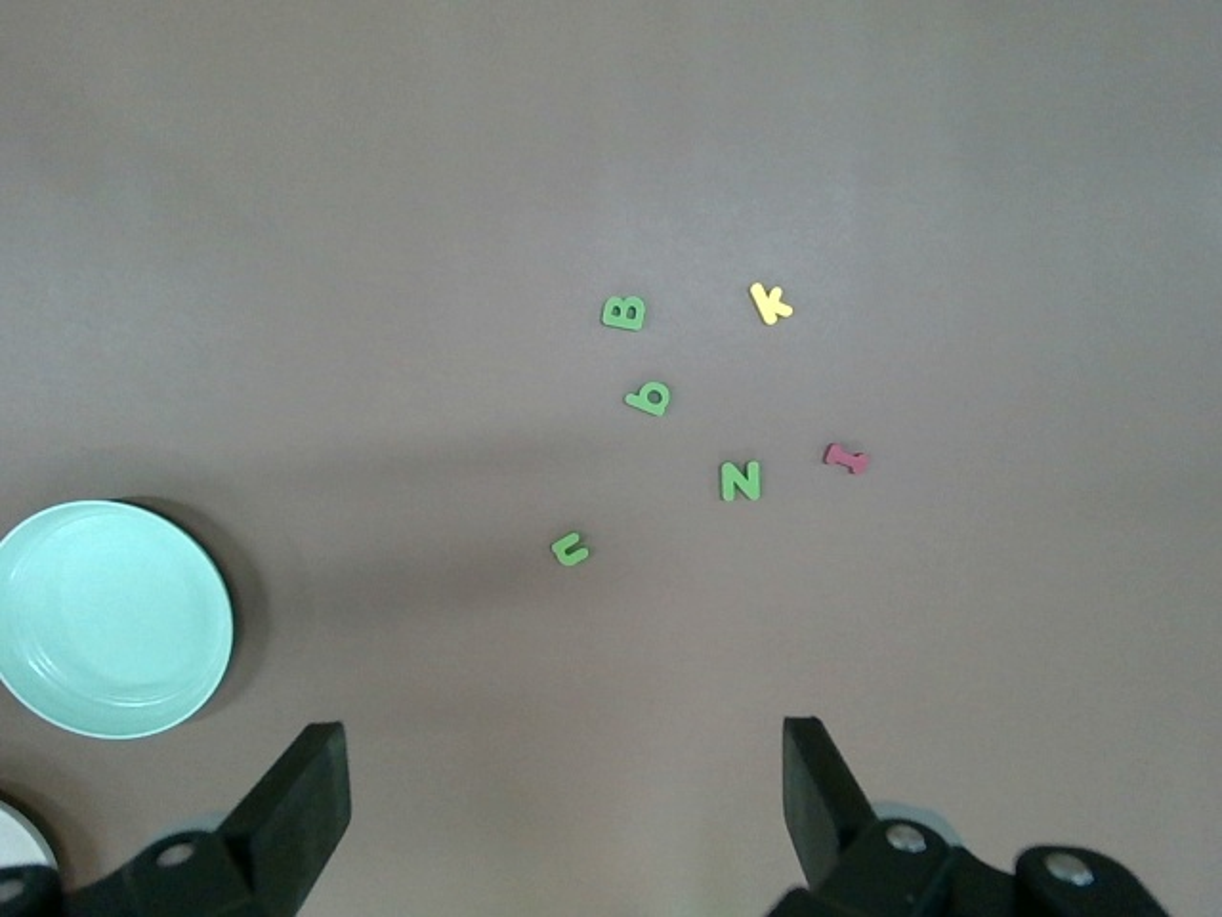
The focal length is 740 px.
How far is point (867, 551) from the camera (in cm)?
60.5
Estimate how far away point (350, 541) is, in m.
0.599
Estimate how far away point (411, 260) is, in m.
0.565
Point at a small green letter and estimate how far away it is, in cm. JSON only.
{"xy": [749, 482], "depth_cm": 59.2}
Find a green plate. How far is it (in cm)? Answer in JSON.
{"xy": [117, 616], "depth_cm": 59.9}
